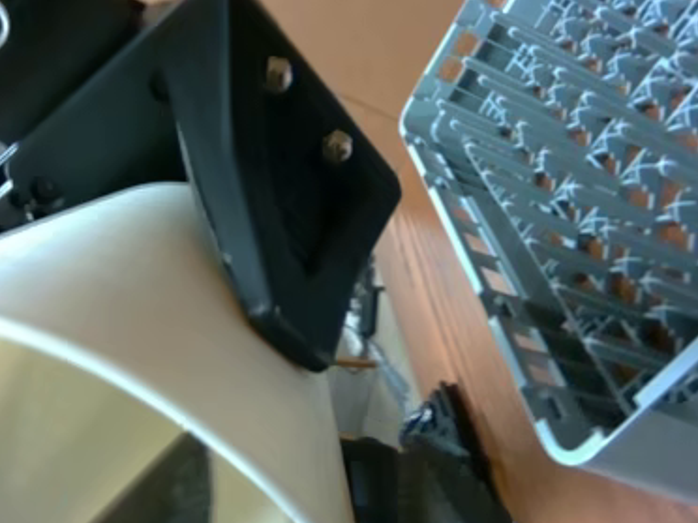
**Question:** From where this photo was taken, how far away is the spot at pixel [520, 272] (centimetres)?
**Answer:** 54.0

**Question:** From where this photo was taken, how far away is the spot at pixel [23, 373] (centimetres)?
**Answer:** 11.4

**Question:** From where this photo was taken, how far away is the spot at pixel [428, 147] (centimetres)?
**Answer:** 69.7

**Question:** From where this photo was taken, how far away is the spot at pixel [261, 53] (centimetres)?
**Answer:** 11.5

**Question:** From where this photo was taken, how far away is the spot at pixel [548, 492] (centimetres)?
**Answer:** 51.7

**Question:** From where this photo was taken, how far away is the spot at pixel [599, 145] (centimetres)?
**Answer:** 55.1

